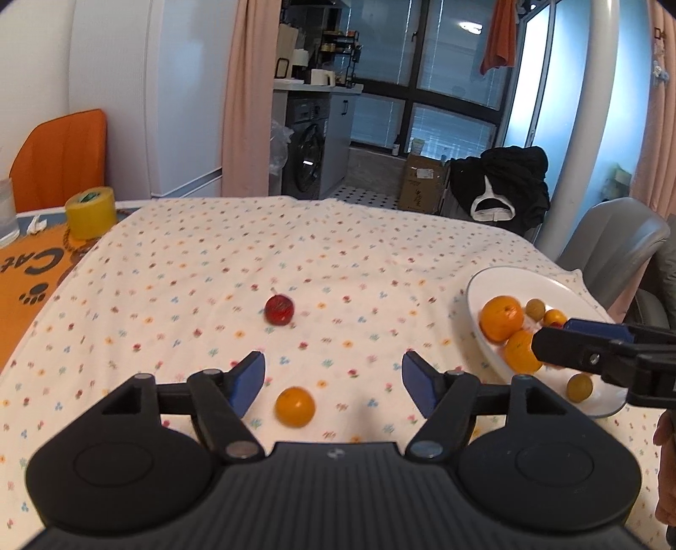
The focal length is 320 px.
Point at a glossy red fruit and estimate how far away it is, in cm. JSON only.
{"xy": [280, 306], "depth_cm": 25.8}
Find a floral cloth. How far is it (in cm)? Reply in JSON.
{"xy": [170, 295], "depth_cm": 27.0}
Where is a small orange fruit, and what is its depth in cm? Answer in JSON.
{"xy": [501, 317], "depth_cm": 25.0}
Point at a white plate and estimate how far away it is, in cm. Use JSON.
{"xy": [519, 283], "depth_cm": 31.6}
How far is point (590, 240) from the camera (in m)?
0.91
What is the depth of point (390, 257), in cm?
37.4
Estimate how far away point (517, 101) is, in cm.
175.3
